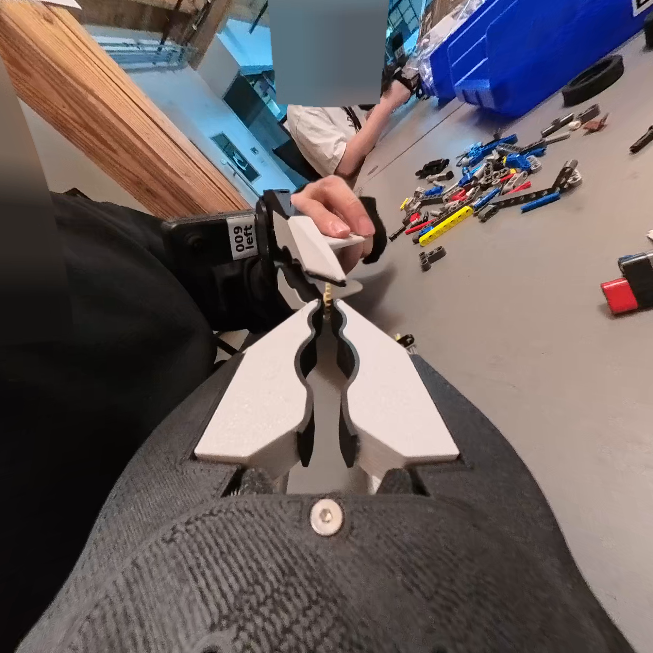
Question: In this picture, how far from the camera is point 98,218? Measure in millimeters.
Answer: 315 millimeters

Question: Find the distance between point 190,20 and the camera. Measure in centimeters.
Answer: 376.8 centimeters

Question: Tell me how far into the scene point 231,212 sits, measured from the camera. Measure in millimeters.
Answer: 269 millimeters

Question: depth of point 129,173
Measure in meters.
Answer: 0.742 meters

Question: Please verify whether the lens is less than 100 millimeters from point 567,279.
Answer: No

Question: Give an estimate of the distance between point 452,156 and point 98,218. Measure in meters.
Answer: 0.476 meters

